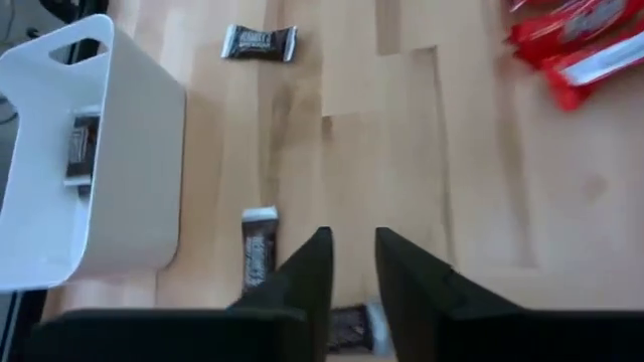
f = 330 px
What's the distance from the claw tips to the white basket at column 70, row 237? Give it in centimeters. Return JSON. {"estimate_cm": 31.4}
